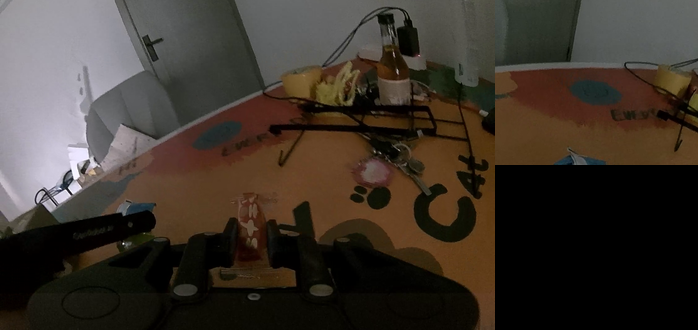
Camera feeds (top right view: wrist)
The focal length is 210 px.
The distance from the camera to the painted orange table seen at column 505, row 153 comes out to 215 millimetres.
Of the point at column 625, row 98 and the point at column 638, row 45, the more distant from the viewpoint is the point at column 638, row 45.
The estimated distance from the painted orange table seen at column 505, row 153 to the point at column 625, row 98 is 240 millimetres.
The camera depth at the point at column 616, row 15 is 1371 millimetres.
The distance from the point at column 626, row 142 to the point at column 561, row 1 is 1767 millimetres.
